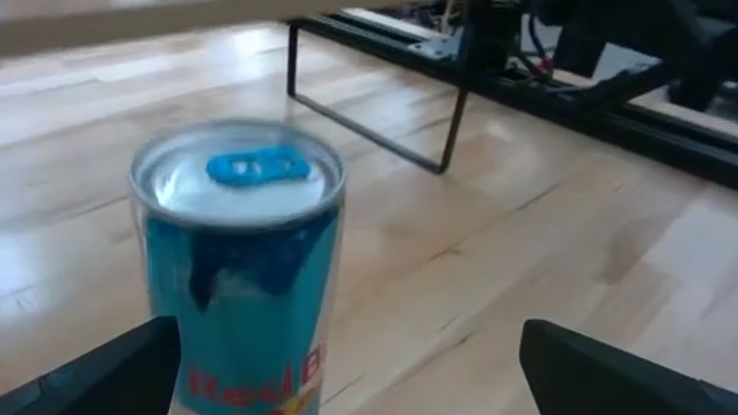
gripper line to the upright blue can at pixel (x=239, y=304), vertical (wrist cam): Up: 0.4 centimeters.
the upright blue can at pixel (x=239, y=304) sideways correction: Left: 2.7 centimeters.
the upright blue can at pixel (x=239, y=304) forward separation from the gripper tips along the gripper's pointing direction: 1.0 centimeters.
